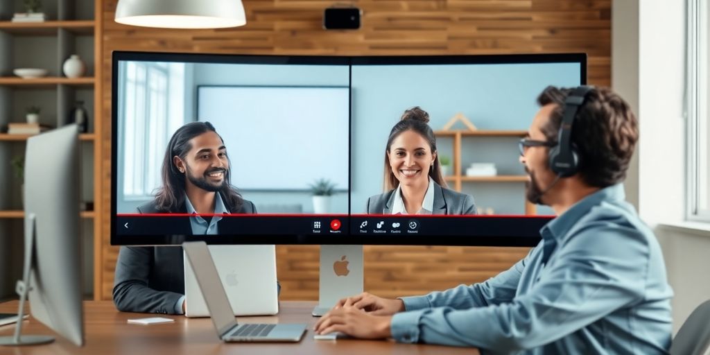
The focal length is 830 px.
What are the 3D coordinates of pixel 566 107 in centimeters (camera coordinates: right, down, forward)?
(44, -15, 172)

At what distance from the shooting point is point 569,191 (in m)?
1.78

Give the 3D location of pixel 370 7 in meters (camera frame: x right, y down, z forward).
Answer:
(0.10, -1.09, 5.31)

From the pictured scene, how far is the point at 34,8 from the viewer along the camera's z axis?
580 centimetres

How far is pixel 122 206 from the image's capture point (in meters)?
2.24

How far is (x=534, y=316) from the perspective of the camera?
1.56 metres

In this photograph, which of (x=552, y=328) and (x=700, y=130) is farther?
(x=700, y=130)

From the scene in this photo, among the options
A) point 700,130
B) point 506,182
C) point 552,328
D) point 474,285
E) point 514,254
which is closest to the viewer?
point 552,328

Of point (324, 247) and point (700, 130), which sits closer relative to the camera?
point (324, 247)

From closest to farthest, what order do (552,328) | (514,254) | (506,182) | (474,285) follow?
(552,328)
(474,285)
(506,182)
(514,254)

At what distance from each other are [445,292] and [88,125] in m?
4.39

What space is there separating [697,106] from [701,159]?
28 centimetres

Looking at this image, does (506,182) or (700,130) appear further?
(700,130)

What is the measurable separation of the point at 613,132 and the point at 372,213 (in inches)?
30.1

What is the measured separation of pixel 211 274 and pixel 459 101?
0.80 metres

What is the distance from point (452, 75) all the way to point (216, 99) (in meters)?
0.64

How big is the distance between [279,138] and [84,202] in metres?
3.91

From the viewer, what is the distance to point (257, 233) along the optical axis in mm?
2236

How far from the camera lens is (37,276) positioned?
1.71 m

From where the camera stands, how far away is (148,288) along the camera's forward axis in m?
2.34

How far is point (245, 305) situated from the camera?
7.23 feet

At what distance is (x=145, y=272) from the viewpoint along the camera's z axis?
243 cm

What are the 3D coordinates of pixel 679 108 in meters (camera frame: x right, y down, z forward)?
(1.76, -0.37, 4.47)
